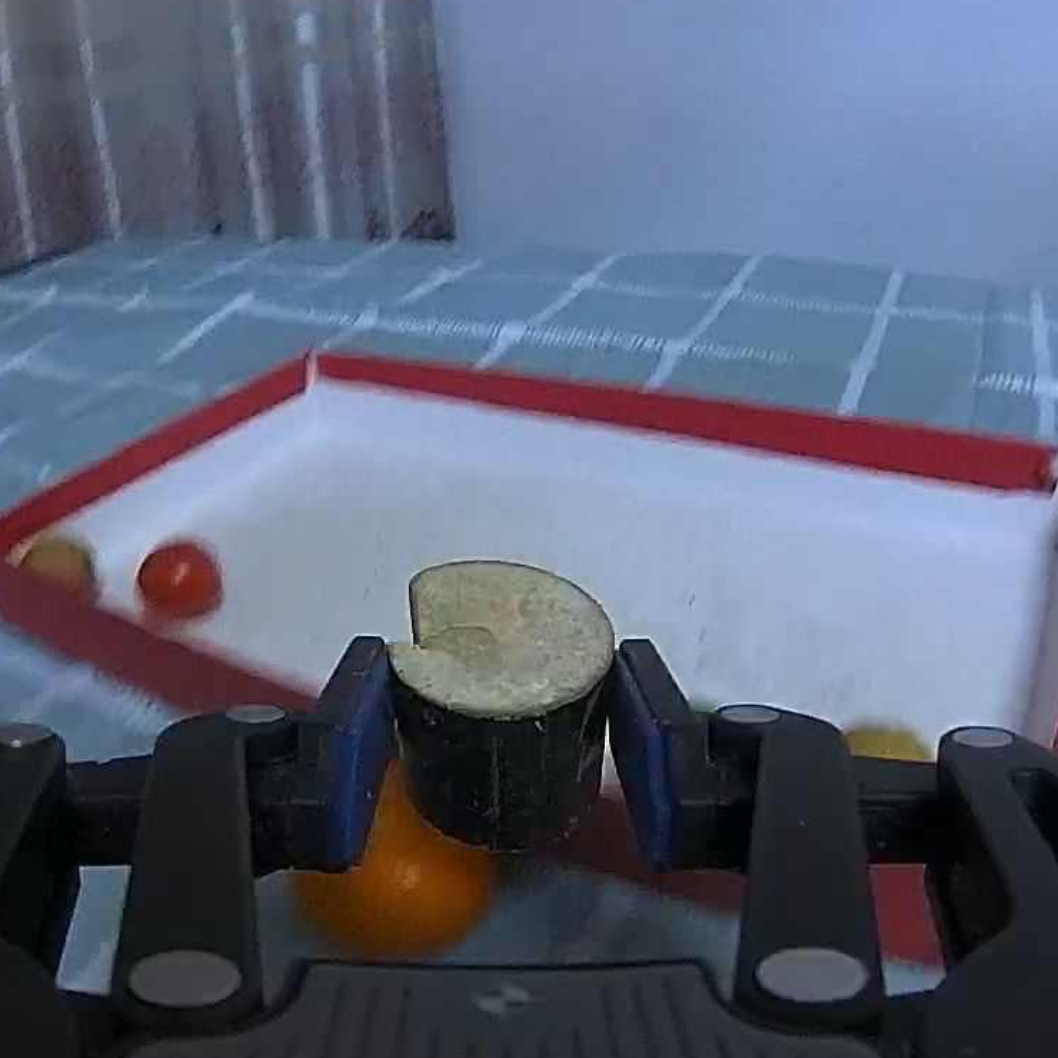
Prompt: To bring the red tomato located at x=180, y=579 to the middle of the view, should the image content be dragged left or right?
Response: right

Prompt: To pass between the dark cylindrical fruit chunk and the red tomato located at x=180, y=579 without going around either, which side of the red tomato located at x=180, y=579 should the fingers skim past, left or right?
Response: right

Prompt: If the two objects were slid sideways until they lined up along the camera's line of sight, which would block the other from view, the orange located at x=392, y=879 or the dark cylindrical fruit chunk?
Response: the dark cylindrical fruit chunk

Prompt: Sweeping your gaze down the frame from its upper edge, which would you notice first, the orange located at x=392, y=879 or the dark cylindrical fruit chunk?
Response: the dark cylindrical fruit chunk

Prompt: Switching sharp focus from the red tomato located at x=180, y=579 to the dark cylindrical fruit chunk, should the focus distance move nearer or farther?
Response: nearer

